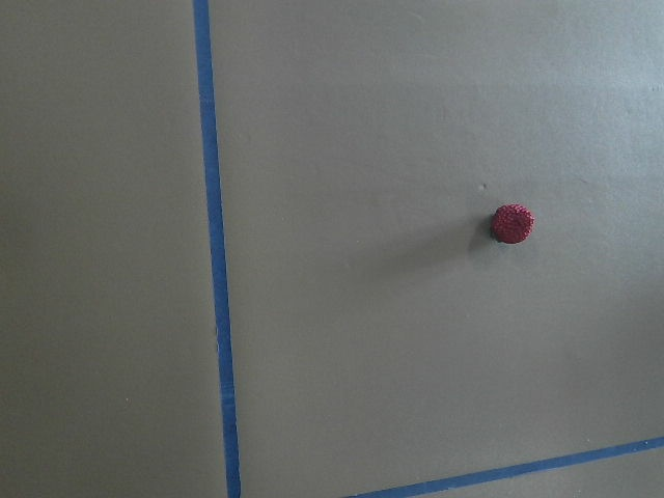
**Question:** Which is nearer to us in this shot, the point at (48, 243) or the point at (537, 481)?
[A] the point at (48, 243) [B] the point at (537, 481)
**Answer:** A

**Question:** What is the depth value of the point at (633, 338)?
[A] 25 centimetres [B] 69 centimetres [C] 115 centimetres [D] 42 centimetres
**Answer:** D

**Question:** Work out how far the point at (533, 171) is from the camera's viewpoint.
[A] 38 centimetres [B] 26 centimetres
**Answer:** A

